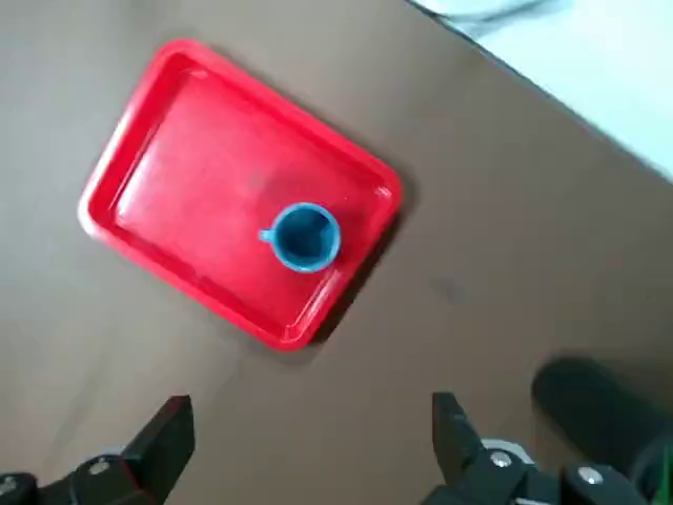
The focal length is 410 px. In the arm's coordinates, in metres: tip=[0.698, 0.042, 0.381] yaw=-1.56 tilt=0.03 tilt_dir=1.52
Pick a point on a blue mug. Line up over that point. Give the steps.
Blue mug: at (305, 234)
Going straight down, the gripper lands at: (340, 266)
Gap right in the picture ≈ -0.045 m
Gap up in the picture ≈ 0.039 m
Picture right, in the arm's axes = (cos(yaw), sin(yaw)) = (cos(-1.56), sin(-1.56)) = (0.011, -1.000)
Picture up, in the arm's axes = (-sin(yaw), cos(yaw)) = (1.000, 0.011)
Move = gap right * picture right + gap up * picture up = -0.045 * (0.011, -1.000) + 0.039 * (1.000, 0.011) = (0.039, 0.045) m
Goal = tip + move = (0.698, 0.042) + (0.039, 0.045) = (0.737, 0.087) m
Distance to move = sqrt(0.039^2 + 0.045^2) = 0.060 m
Lined up already (within 0.02 m)? 0.060 >= 0.02, so no
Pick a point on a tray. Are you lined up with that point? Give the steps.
Tray: at (208, 153)
Going straight down, the gripper lands at: (340, 266)
Gap right in the picture ≈ -0.164 m
Gap up in the picture ≈ 0.142 m
Picture right, in the arm's axes = (cos(yaw), sin(yaw)) = (cos(-1.56), sin(-1.56)) = (0.011, -1.000)
Picture up, in the arm's axes = (-sin(yaw), cos(yaw)) = (1.000, 0.011)
Move = gap right * picture right + gap up * picture up = -0.164 * (0.011, -1.000) + 0.142 * (1.000, 0.011) = (0.140, 0.166) m
Goal = tip + move = (0.698, 0.042) + (0.140, 0.166) = (0.838, 0.208) m
Distance to move = sqrt(0.140^2 + 0.166^2) = 0.217 m
Lined up (within 0.02 m)? 0.217 >= 0.02, so no
